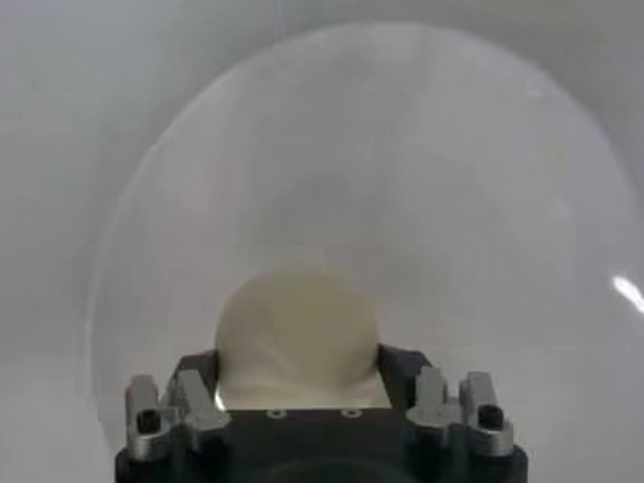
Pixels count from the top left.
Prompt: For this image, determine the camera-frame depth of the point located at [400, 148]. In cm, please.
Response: 28.6 cm

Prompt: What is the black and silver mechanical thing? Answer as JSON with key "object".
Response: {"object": "gripper"}

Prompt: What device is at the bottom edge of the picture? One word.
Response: Gripper

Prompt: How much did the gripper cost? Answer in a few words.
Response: Can't tell from the photo.

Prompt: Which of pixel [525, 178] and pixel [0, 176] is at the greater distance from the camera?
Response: pixel [525, 178]

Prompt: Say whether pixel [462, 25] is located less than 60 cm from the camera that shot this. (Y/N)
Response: Y

